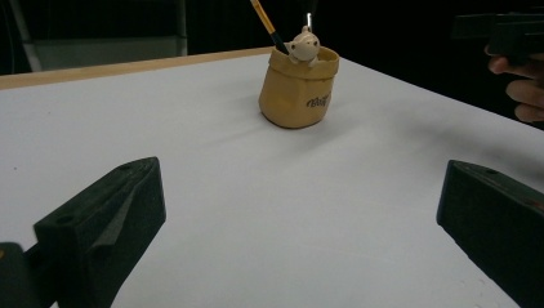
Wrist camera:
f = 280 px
- What's the distance to the holder at (295, 97) from the camera position?
- 297 mm
- What's farther from the viewpoint: the spot at pixel (174, 39) or the spot at pixel (170, 143)?
- The spot at pixel (174, 39)
- For this image, determine the depth of the spot at pixel (311, 86).
- 294 mm
